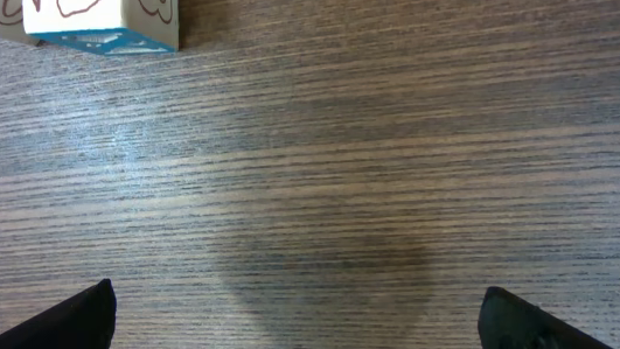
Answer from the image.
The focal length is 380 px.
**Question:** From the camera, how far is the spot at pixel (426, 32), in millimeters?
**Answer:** around 110 mm

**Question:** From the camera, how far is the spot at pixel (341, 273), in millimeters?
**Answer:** around 121 mm

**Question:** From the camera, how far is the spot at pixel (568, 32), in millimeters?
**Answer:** around 105 mm

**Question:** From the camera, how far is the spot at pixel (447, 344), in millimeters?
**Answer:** around 119 mm

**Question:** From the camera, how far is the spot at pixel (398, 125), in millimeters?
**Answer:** around 114 mm

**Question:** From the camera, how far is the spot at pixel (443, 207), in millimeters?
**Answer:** around 115 mm

